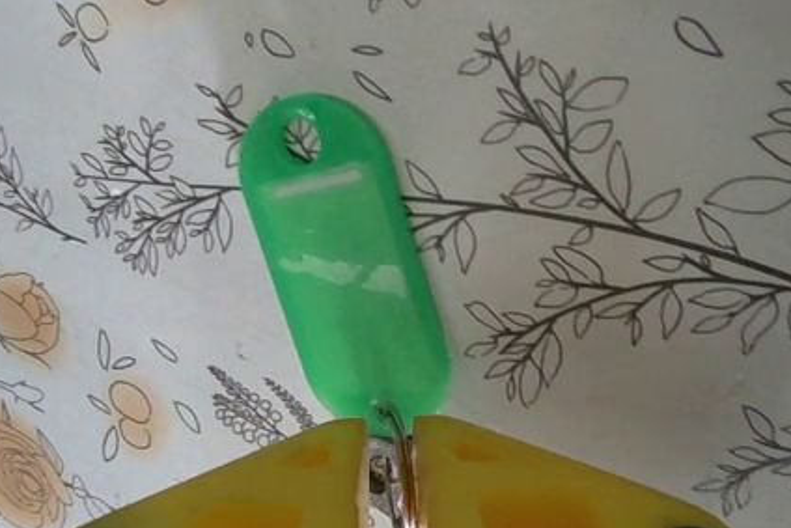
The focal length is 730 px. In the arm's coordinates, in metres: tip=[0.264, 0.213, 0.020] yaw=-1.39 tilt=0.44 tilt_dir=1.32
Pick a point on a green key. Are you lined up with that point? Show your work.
Green key: at (340, 267)
Spot straight below the gripper: (418, 412)
Gap right in the picture ≈ -0.009 m
Gap up in the picture ≈ 0.022 m
Picture right, in the arm's axes = (cos(yaw), sin(yaw)) = (cos(-1.39), sin(-1.39)) = (0.180, -0.984)
Picture up, in the arm's axes = (-sin(yaw), cos(yaw)) = (0.984, 0.180)
Move = gap right * picture right + gap up * picture up = -0.009 * (0.180, -0.984) + 0.022 * (0.984, 0.180) = (0.020, 0.013) m
Target = tip + move = (0.264, 0.213) + (0.020, 0.013) = (0.284, 0.226) m
Length of the move = sqrt(0.020^2 + 0.013^2) = 0.024 m
Lined up (within 0.02 m)? 0.024 >= 0.02, so no
